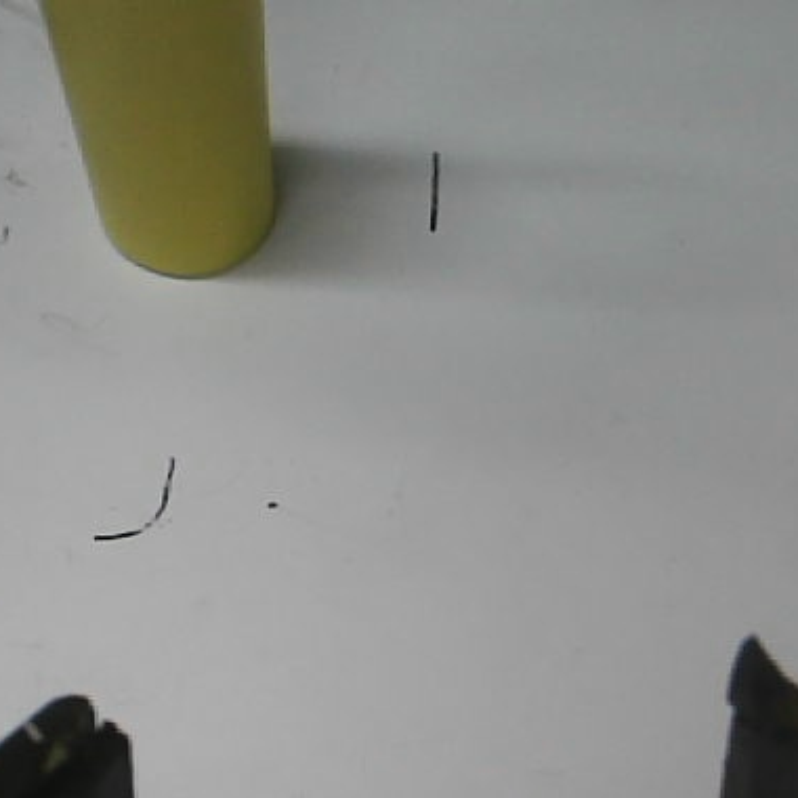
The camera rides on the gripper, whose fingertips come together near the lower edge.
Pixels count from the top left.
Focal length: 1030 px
Is the cup still farther away than 100 millimetres along the line the tool tip is pointing? True or false?
True.

Before grasping the cup, what lateral and vertical alignment move is needed (mm)? Answer in a sentence.
It needs 71 millimetres to the left and 75 millimetres up.

